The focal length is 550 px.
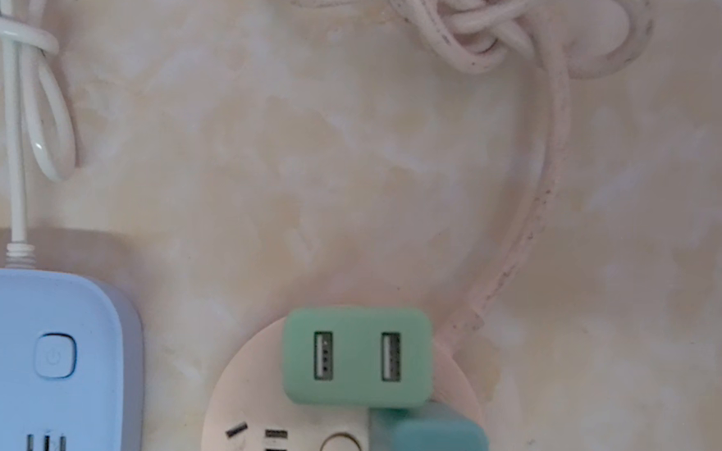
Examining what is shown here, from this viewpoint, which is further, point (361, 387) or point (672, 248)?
point (672, 248)

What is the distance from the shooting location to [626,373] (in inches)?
9.19

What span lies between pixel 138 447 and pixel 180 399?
25 mm

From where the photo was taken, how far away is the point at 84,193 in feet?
0.72

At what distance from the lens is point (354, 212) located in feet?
0.76

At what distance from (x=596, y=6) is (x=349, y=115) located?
10.2 cm

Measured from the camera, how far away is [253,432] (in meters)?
0.18

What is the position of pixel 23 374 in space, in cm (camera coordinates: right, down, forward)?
(-12.4, 5.1, 17.7)

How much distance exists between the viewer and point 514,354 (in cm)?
23.0

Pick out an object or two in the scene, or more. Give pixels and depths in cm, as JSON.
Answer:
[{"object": "blue square strip", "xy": [0, 410], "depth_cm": 17.4}, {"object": "light green charger", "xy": [356, 357], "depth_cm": 15.0}]

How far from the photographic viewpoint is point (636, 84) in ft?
0.83

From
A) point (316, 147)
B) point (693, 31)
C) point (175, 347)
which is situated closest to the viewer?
point (175, 347)

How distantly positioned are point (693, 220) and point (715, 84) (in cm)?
5.0

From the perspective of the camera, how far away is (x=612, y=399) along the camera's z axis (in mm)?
231

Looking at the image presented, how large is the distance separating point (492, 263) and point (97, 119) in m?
0.17

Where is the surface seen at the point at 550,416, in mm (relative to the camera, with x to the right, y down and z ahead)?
(70, 71, 227)

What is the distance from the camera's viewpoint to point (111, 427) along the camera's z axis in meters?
0.18

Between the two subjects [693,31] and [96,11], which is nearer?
[96,11]
